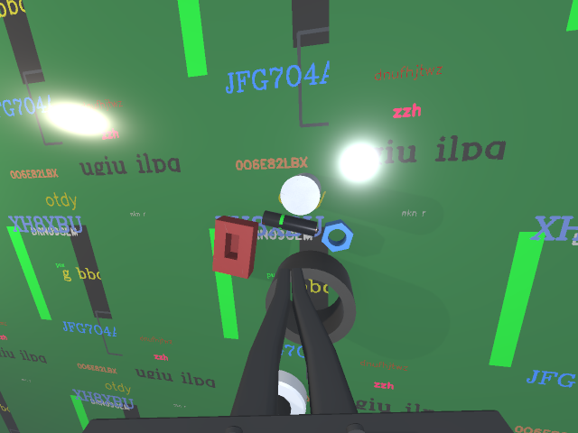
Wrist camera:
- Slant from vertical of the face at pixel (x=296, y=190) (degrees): 90
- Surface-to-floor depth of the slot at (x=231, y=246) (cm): 2
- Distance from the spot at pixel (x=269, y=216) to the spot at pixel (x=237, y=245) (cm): 7
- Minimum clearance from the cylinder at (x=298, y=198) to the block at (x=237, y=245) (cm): 5
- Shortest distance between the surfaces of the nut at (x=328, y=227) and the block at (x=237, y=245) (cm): 8
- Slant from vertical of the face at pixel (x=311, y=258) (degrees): 0
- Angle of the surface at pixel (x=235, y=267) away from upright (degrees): 90
